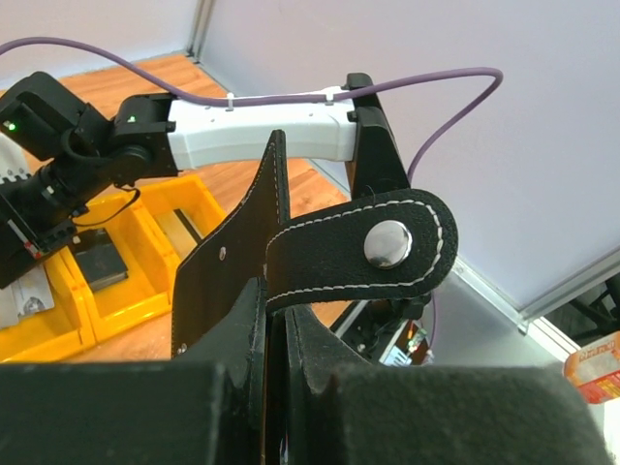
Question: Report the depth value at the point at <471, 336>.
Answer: About 32.9in from the camera.

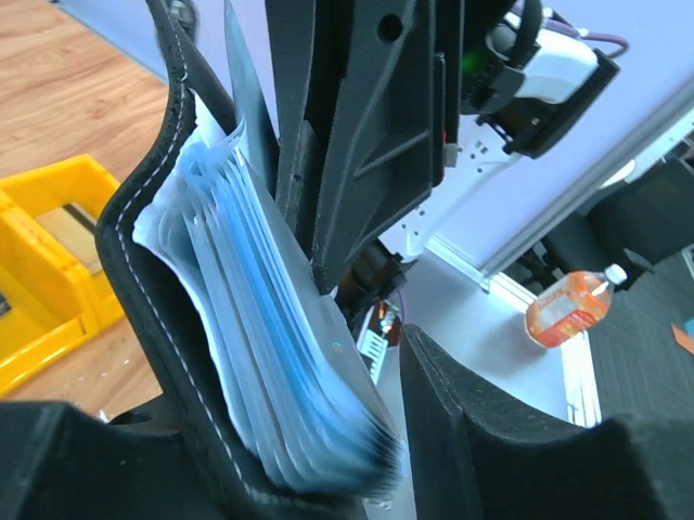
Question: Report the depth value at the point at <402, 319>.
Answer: About 30.1in from the camera.

